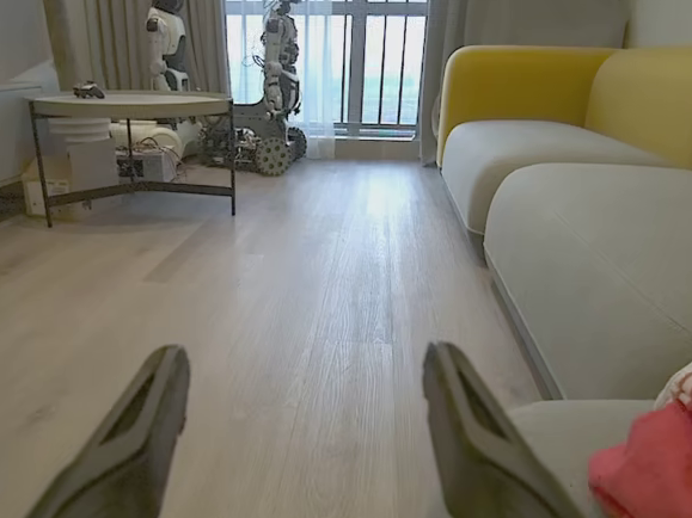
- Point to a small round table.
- (132, 105)
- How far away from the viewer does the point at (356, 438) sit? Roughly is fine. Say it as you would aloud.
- one hundred four centimetres
